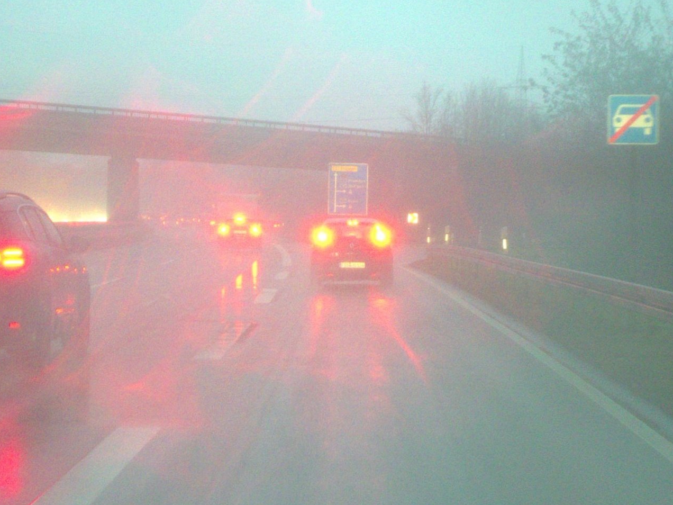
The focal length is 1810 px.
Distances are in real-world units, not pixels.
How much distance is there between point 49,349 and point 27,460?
935 millimetres

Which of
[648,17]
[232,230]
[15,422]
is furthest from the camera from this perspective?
[232,230]

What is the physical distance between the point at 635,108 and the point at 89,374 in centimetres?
891

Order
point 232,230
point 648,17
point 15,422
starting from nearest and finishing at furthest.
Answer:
point 15,422 < point 648,17 < point 232,230

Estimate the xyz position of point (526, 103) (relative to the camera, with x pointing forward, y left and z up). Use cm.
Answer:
(2187, -229, 179)

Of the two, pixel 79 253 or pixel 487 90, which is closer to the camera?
pixel 79 253

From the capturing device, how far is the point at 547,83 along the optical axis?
21847 millimetres

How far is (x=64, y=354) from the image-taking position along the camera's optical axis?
1526 cm

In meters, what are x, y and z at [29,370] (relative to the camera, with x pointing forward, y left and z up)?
(15.17, 2.56, -0.97)

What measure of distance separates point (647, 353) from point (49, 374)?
8.93m

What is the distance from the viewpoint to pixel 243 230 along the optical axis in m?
70.1

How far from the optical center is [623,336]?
2171 centimetres

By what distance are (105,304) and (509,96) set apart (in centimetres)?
815

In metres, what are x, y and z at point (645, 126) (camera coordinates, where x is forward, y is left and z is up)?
(21.70, -3.71, 1.50)

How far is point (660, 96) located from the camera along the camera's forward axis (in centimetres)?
2169

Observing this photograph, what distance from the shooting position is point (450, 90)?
2194 cm

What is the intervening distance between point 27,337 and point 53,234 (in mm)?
887

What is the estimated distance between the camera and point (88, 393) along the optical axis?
15.3 meters

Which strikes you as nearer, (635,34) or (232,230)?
(635,34)

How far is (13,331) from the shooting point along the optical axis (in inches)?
597

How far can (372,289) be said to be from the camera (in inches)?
1397

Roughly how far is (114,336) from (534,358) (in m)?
7.90
